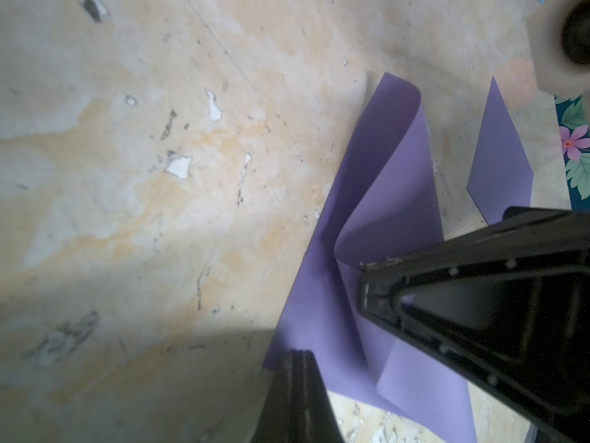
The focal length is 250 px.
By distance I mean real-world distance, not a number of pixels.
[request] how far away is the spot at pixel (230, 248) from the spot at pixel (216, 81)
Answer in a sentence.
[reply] The vector from the spot at pixel (216, 81) to the spot at pixel (230, 248) has a length of 2.2in.
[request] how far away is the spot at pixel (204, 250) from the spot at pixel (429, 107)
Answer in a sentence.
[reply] The vector from the spot at pixel (429, 107) to the spot at pixel (204, 250) has a length of 6.6in.
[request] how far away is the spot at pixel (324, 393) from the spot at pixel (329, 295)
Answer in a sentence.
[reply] The vector from the spot at pixel (329, 295) to the spot at pixel (324, 393) has a length of 1.6in.
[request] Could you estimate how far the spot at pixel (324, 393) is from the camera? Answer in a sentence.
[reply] Along the camera's viewing axis, the spot at pixel (324, 393) is 2.8in out.
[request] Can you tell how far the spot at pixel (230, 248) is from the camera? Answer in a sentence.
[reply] The spot at pixel (230, 248) lies at roughly 3.5in from the camera.
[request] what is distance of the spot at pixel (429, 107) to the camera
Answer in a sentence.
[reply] In camera coordinates, the spot at pixel (429, 107) has a depth of 6.6in.
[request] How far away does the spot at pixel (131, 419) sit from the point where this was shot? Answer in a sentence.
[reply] The range from the camera to the spot at pixel (131, 419) is 2.8in.
